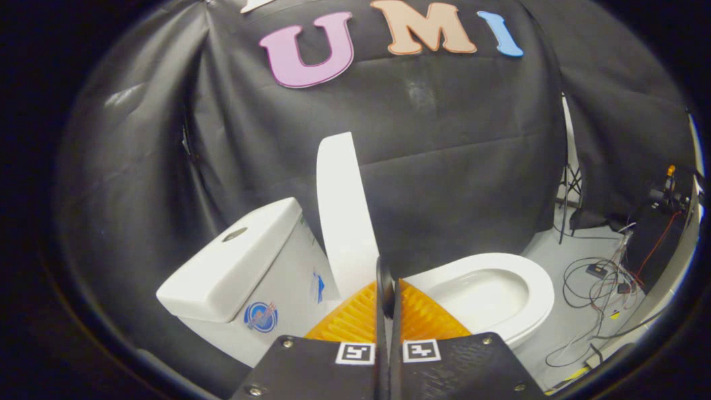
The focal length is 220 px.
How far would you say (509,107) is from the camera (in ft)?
1.99

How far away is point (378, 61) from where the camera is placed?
22.41 inches

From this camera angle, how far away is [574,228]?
0.83 meters

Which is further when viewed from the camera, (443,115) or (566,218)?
(566,218)

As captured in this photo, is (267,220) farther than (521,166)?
No

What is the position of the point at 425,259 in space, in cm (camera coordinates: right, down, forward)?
(26.5, 26.7, 79.1)

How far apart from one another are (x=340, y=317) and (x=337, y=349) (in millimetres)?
31

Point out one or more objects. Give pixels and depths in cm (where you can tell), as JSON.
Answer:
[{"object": "white toilet lid", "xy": [344, 211]}, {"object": "stand leg", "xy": [566, 193]}, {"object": "tank", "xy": [234, 261], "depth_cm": 19.2}, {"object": "open bowl", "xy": [483, 292], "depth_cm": 42.7}, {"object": "seat", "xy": [537, 284], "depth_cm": 31.6}]

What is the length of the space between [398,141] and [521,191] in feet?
1.86

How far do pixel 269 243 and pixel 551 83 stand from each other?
1.21 m

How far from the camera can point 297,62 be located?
55.7 centimetres

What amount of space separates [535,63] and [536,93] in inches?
7.29

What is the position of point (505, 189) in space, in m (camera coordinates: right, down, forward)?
(0.574, -0.045, 0.706)

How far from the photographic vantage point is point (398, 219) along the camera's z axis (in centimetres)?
74.0

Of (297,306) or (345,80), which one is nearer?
(297,306)

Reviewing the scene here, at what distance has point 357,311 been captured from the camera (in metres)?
0.10

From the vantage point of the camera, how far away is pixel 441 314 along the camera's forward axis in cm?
9.0

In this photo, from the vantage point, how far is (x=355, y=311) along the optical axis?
0.333 feet
